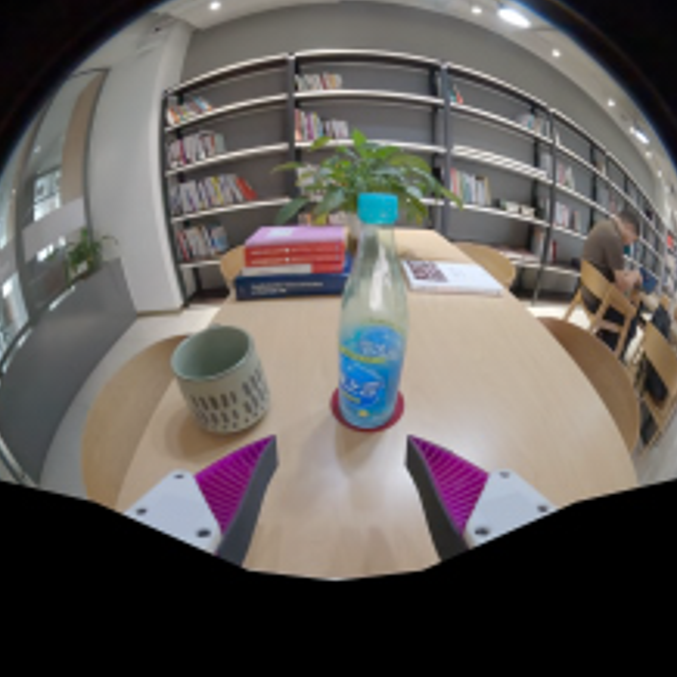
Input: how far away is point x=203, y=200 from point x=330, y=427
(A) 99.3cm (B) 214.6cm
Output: (B) 214.6cm
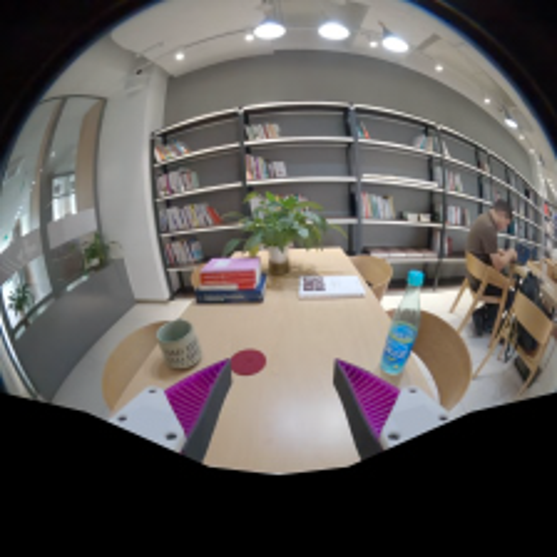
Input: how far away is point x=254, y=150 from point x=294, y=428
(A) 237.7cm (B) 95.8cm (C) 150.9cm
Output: (A) 237.7cm
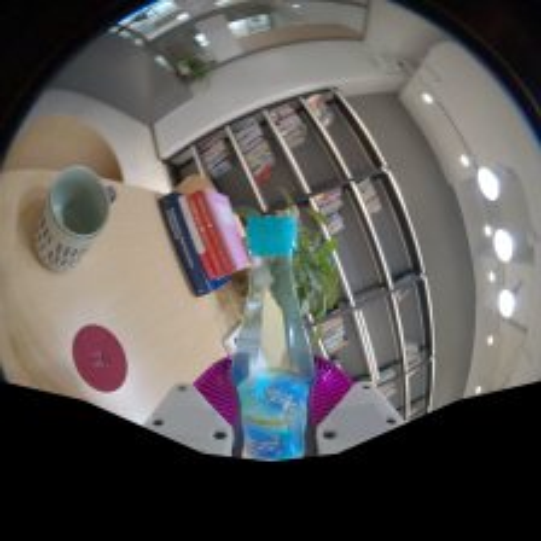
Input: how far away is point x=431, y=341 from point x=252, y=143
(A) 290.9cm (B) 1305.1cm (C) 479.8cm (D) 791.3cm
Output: (A) 290.9cm
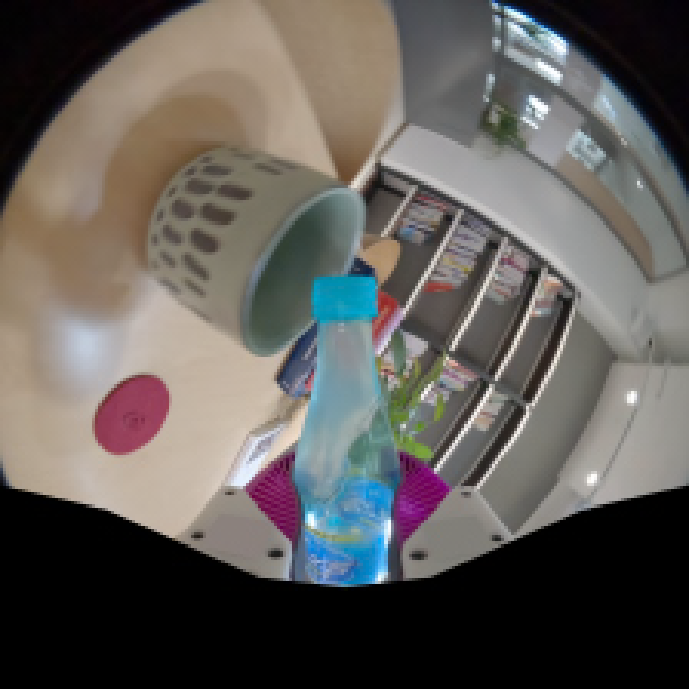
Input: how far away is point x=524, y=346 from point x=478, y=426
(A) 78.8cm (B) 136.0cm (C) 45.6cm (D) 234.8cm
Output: (A) 78.8cm
